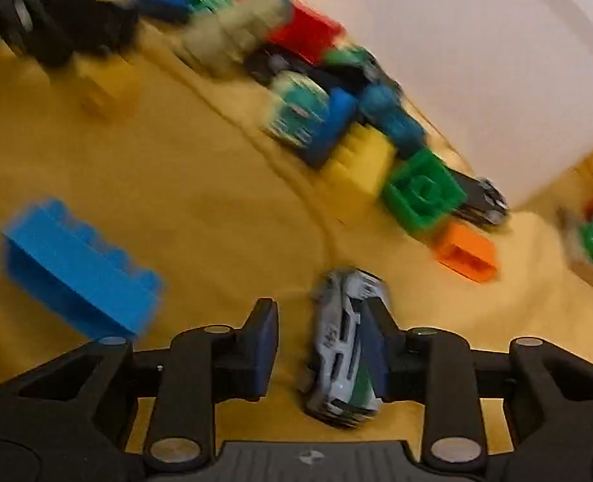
### In this image, which is closer: the silver toy car seen at (347, 345) or the spot at pixel (559, 118)?
The silver toy car seen at (347, 345)

### So is the spot at pixel (490, 321) further from the camera than 40 cm, would you say? Reply YES or NO.
NO

### Does the spot at pixel (443, 341) sit beyond the 4 cm mark from the camera? Reply YES or NO.
YES

### Which has the lower depth value, the spot at pixel (41, 275) or the spot at pixel (334, 119)?
The spot at pixel (41, 275)

### Who's closer to the camera, the spot at pixel (352, 244) or the spot at pixel (93, 18)?
The spot at pixel (93, 18)

